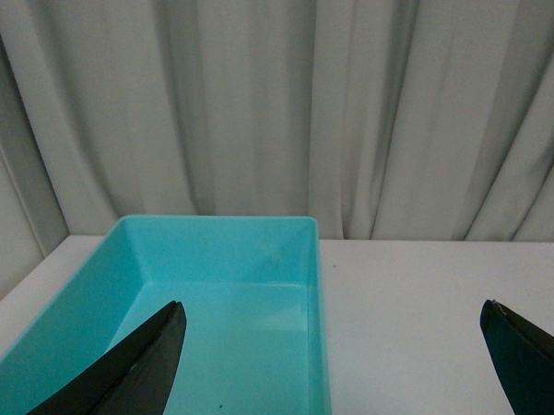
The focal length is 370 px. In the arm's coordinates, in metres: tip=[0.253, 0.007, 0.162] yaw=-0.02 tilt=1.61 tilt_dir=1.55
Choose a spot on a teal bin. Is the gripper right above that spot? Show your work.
Teal bin: at (251, 383)
Spot straight below the gripper: below the picture
Error right in the picture ≈ -0.046 m
Error up in the picture ≈ 0.170 m
Picture right, in the arm's axes = (cos(yaw), sin(yaw)) = (cos(-0.02), sin(-0.02)) = (1.000, -0.020)
Picture up, in the arm's axes = (-sin(yaw), cos(yaw)) = (0.020, 1.000)
Move = error right · picture right + error up · picture up = -0.046 · (1.000, -0.020) + 0.170 · (0.020, 1.000) = (-0.043, 0.171) m
New position = tip + move = (0.253, 0.007) + (-0.043, 0.171) = (0.210, 0.178) m
Length of the move = √((-0.043)² + 0.171²) = 0.176 m
Lined up (within 0.02 m)? 0.176 ≥ 0.02, so no
